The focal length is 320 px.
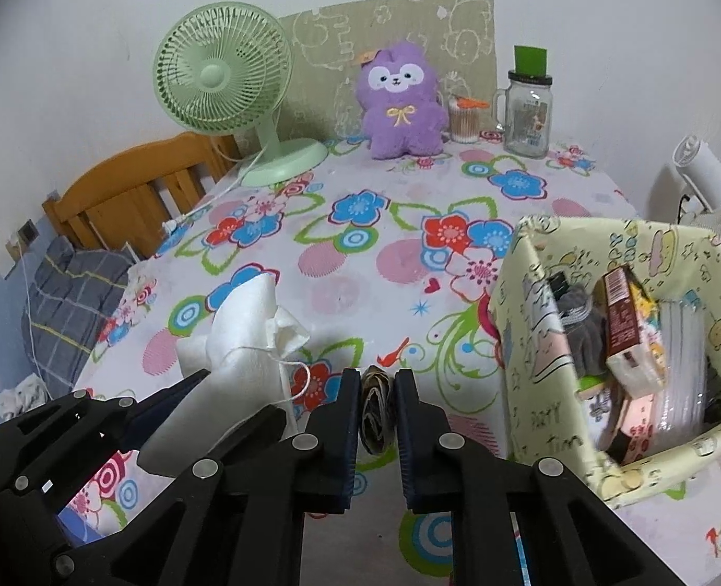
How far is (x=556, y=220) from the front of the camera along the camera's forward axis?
0.16 m

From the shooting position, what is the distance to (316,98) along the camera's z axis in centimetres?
55.3

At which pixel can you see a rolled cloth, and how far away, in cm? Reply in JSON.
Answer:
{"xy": [377, 411], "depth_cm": 11.1}

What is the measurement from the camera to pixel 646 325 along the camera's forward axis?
0.13m

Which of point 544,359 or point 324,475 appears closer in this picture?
point 324,475

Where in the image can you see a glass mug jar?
(527, 108)

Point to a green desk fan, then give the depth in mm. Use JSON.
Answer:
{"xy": [227, 77], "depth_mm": 335}

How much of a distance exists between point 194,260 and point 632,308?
0.45 m

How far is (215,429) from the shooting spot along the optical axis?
11.1 cm

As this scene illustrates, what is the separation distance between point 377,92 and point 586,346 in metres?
0.47

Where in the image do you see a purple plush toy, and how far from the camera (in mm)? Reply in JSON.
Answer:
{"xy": [402, 103], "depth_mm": 434}

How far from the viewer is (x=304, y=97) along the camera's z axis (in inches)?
21.75

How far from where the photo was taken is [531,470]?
0.215ft

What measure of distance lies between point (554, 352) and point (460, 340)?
0.411 feet

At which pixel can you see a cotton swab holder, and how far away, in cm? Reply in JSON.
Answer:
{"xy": [464, 121], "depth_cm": 47.2}

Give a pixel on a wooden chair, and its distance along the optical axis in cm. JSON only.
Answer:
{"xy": [128, 197], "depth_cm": 72.1}

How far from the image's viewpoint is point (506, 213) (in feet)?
1.11

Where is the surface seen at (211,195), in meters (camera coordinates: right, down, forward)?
(-0.277, -0.180, 0.531)

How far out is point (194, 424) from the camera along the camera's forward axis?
106mm

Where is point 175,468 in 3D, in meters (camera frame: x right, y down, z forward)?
(-0.077, 0.071, 0.101)

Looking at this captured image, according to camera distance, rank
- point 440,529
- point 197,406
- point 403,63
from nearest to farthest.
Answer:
point 197,406 → point 440,529 → point 403,63

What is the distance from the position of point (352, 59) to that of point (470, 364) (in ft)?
1.86

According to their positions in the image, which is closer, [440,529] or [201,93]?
[440,529]
